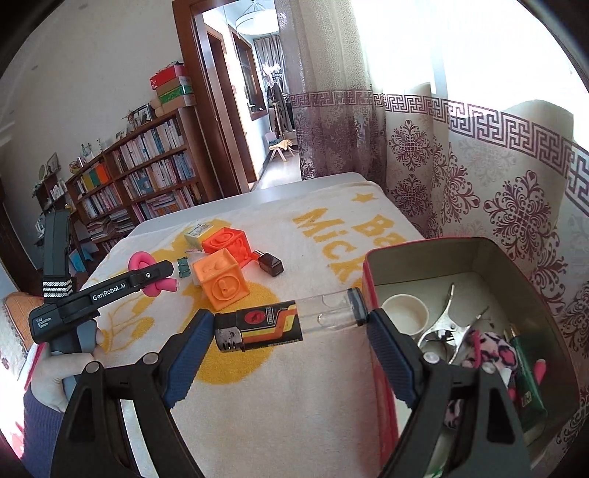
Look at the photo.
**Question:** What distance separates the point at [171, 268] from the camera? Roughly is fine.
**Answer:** The point at [171, 268] sits about 232 mm away.

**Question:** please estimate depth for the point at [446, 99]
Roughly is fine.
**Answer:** Maybe 267 mm.

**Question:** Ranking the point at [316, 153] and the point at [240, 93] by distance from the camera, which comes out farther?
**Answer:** The point at [240, 93].

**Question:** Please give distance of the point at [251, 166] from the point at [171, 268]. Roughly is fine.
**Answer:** Around 2607 mm, point to point.

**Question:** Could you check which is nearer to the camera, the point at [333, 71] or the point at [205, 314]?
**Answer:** The point at [205, 314] sits closer.

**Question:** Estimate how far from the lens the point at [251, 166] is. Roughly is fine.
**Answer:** 2595 mm or so.

